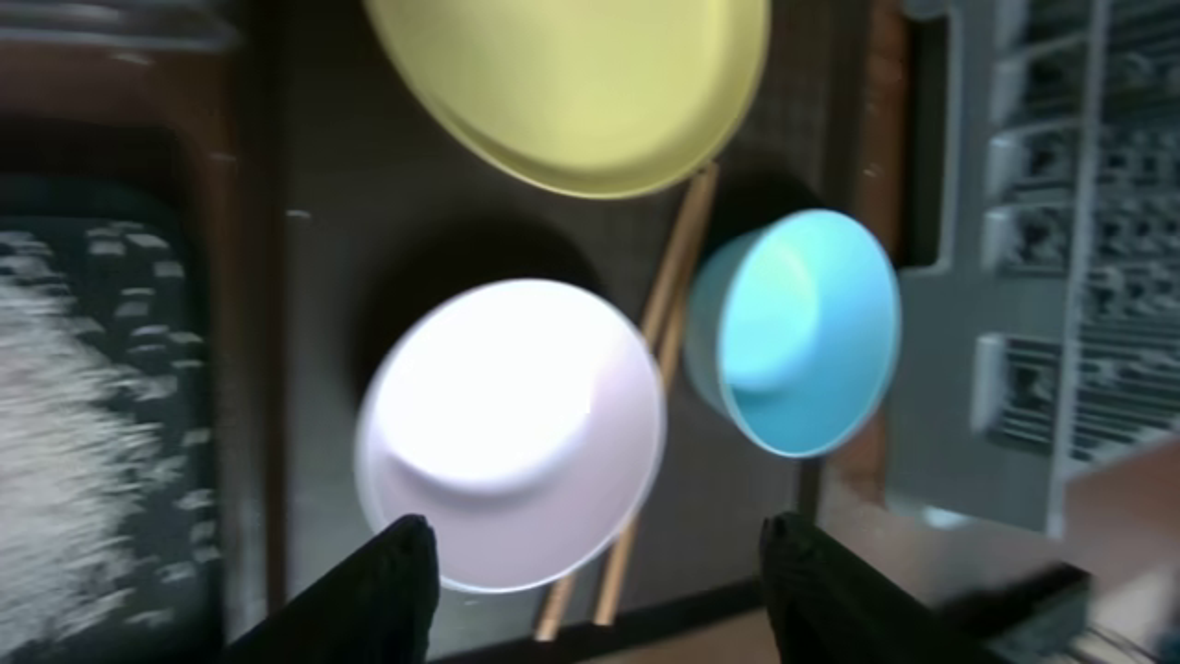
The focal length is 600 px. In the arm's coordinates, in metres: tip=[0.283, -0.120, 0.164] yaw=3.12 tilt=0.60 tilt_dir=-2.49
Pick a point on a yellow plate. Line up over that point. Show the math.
Yellow plate: pixel (592, 91)
Where the gripper would land: (399, 378)
Gap right in the image ~ 0.087 m
Gap up in the image ~ 0.124 m
Image right, in the arm's axes = (cos(yaw), sin(yaw)) = (cos(3.12), sin(3.12)) = (-1.000, 0.022)
Image up, in the arm's axes = (-sin(yaw), cos(yaw)) = (-0.022, -1.000)
Move = gap right * image right + gap up * image up = 0.087 * (-1.000, 0.022) + 0.124 * (-0.022, -1.000) = (-0.090, -0.122) m
New position = tip + move = (0.283, -0.120) + (-0.090, -0.122) = (0.193, -0.242) m
Length of the move = sqrt((-0.090)**2 + (-0.122)**2) = 0.152 m
Already lined up (within 0.02 m)? 0.152 >= 0.02, so no
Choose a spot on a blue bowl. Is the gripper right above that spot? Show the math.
Blue bowl: pixel (793, 334)
Where the gripper would land: (399, 378)
Gap right in the image ~ 0.216 m
Gap up in the image ~ 0.010 m
Image right, in the arm's axes = (cos(yaw), sin(yaw)) = (cos(3.12), sin(3.12)) = (-1.000, 0.022)
Image up, in the arm's axes = (-sin(yaw), cos(yaw)) = (-0.022, -1.000)
Move = gap right * image right + gap up * image up = 0.216 * (-1.000, 0.022) + 0.010 * (-0.022, -1.000) = (-0.216, -0.005) m
New position = tip + move = (0.283, -0.120) + (-0.216, -0.005) = (0.067, -0.125) m
Length of the move = sqrt((-0.216)**2 + (-0.005)**2) = 0.216 m
Lined up (within 0.02 m)? 0.216 >= 0.02, so no
